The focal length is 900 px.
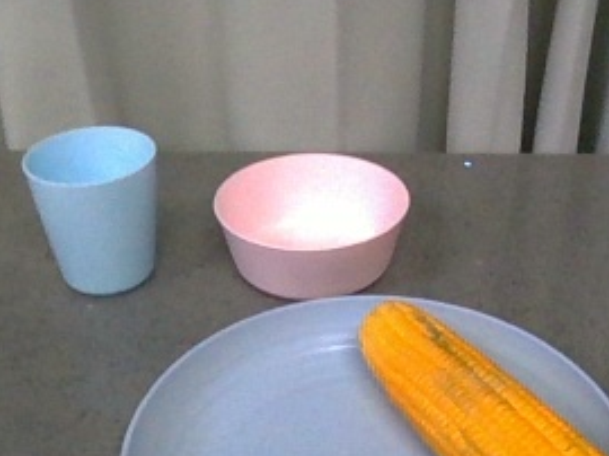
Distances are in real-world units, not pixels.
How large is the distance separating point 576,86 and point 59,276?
40.0cm

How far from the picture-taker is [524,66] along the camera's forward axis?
675 millimetres

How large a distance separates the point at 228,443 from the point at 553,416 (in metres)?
0.152

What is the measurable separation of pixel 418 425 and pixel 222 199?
0.706 ft

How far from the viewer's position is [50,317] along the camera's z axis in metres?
0.532

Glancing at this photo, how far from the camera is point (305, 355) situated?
1.553 feet

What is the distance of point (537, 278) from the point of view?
55.9 cm

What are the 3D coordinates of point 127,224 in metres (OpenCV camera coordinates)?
(-0.102, -0.001, 0.522)

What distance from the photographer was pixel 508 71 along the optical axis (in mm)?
670

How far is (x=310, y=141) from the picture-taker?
0.714m

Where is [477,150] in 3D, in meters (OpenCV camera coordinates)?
(0.137, -0.061, 0.715)

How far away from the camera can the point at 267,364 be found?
1.522ft

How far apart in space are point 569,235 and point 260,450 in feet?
0.953

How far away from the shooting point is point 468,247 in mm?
592

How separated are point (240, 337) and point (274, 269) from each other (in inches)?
2.82

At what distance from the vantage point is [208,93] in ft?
2.383

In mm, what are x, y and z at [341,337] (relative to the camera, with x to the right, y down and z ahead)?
(20, 59, 479)

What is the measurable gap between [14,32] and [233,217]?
0.241m
